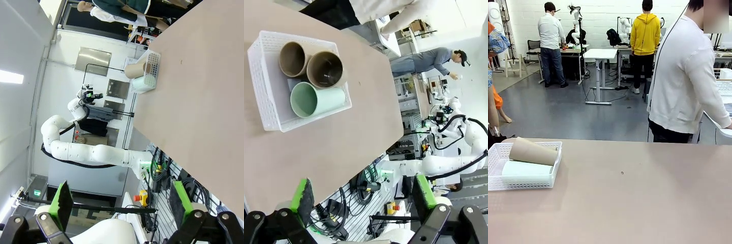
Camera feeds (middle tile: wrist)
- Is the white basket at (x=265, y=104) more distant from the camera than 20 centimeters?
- Yes.
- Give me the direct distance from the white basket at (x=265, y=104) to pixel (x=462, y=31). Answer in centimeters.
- About 463.5 centimeters.
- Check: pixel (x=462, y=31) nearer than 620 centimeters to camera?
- Yes.
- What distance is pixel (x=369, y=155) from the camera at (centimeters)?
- About 75.0 centimeters.
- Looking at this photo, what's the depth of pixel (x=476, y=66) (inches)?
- About 150.8 inches.
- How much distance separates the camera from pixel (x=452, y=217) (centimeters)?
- About 9.0 centimeters.
